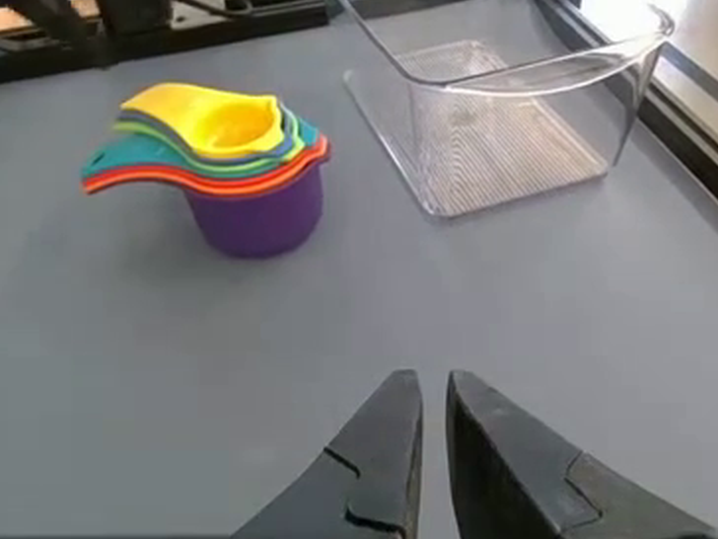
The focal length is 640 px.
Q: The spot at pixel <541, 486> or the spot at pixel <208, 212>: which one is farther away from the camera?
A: the spot at pixel <208, 212>
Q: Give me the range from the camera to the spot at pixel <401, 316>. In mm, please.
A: 374 millimetres
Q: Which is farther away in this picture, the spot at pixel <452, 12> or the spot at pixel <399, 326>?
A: the spot at pixel <452, 12>
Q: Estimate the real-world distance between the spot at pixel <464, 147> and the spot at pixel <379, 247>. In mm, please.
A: 83 millimetres
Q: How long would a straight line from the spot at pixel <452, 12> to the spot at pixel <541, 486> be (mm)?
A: 628 millimetres
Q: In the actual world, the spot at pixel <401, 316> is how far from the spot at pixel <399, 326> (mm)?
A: 8 millimetres
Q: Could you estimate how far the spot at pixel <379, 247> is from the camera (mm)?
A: 419 millimetres
